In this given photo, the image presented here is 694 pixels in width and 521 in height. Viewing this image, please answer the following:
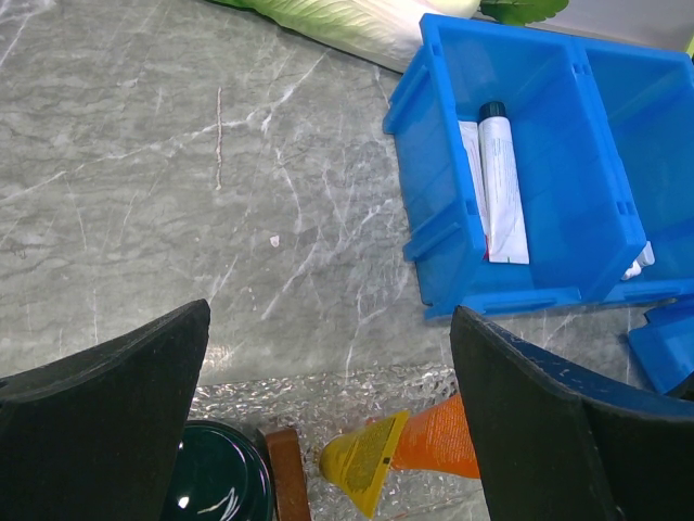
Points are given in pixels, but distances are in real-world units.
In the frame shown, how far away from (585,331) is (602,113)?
213 millimetres

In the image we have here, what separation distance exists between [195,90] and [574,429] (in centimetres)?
41.1

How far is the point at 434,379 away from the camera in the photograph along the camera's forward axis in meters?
0.372

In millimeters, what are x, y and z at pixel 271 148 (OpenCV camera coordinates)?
(-69, -107, 394)

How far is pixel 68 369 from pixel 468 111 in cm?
45.8

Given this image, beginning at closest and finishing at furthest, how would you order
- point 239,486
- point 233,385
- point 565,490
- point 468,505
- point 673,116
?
1. point 565,490
2. point 239,486
3. point 233,385
4. point 468,505
5. point 673,116

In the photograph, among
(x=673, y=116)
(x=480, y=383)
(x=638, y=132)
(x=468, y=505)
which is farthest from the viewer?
(x=638, y=132)

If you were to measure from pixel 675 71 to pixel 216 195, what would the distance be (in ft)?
1.541

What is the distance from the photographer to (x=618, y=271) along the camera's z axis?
1.153 ft

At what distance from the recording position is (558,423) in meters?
0.073

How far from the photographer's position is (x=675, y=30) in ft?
1.938

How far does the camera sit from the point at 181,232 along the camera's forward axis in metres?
0.349

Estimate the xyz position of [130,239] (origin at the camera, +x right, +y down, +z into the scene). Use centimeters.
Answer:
(-17.1, -1.9, 33.7)

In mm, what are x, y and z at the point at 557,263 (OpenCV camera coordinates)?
(202, 0, 401)

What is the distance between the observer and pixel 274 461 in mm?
246

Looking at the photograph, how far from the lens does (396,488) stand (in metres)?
0.336

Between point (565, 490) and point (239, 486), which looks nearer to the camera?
point (565, 490)

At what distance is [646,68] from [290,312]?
42.3 centimetres

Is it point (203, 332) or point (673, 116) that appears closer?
point (203, 332)

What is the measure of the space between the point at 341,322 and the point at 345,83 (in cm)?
24.9

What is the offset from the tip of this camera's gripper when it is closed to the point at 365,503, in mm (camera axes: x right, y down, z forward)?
(16, 101, 59)

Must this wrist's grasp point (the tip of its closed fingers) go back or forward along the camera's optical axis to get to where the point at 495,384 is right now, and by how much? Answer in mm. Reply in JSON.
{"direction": "back", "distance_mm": 46}

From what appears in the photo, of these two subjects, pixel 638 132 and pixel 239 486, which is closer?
pixel 239 486

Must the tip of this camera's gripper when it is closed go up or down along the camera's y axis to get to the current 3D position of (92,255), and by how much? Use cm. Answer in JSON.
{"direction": "up", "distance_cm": 2.4}

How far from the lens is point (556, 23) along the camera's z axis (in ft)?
1.842

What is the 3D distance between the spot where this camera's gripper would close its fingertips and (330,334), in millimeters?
214

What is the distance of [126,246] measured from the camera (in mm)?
334
